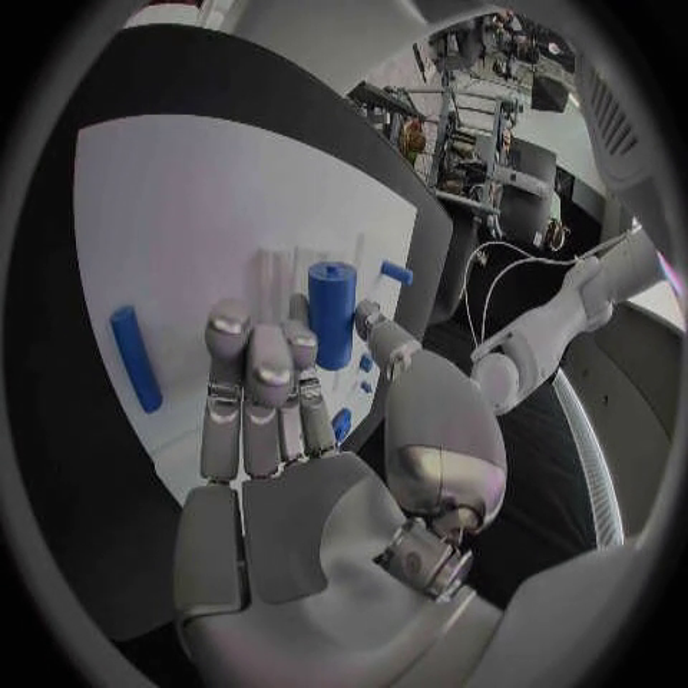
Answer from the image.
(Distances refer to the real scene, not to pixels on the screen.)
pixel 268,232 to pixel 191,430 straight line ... 5.4 in
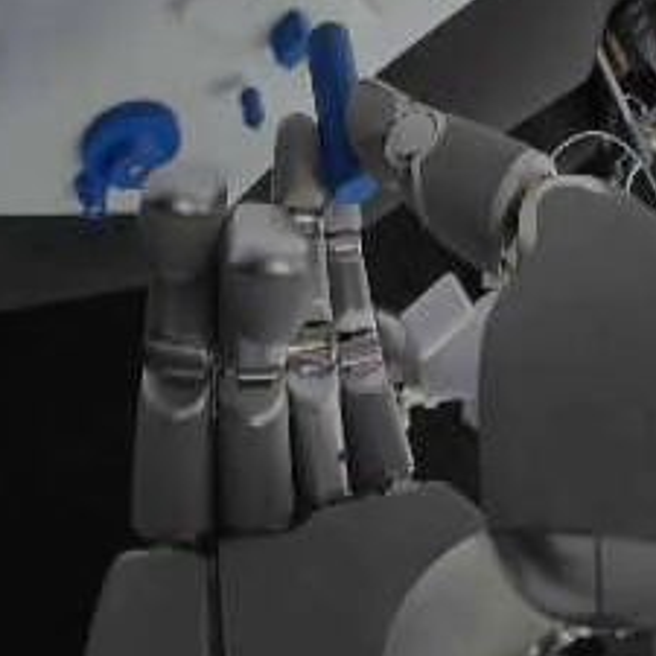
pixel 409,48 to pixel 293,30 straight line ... 5.3 in
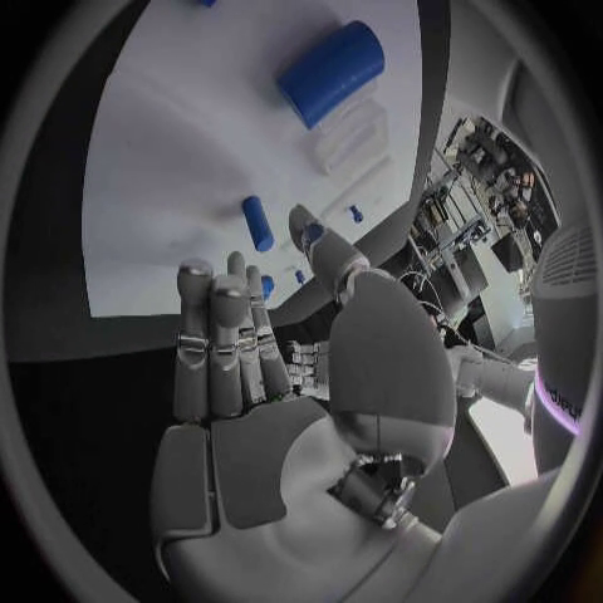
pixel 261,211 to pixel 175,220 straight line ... 2.9 in
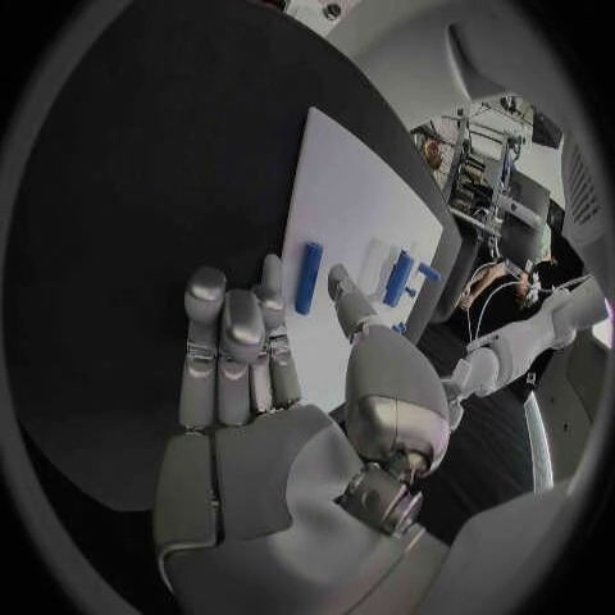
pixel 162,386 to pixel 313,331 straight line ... 6.6 in
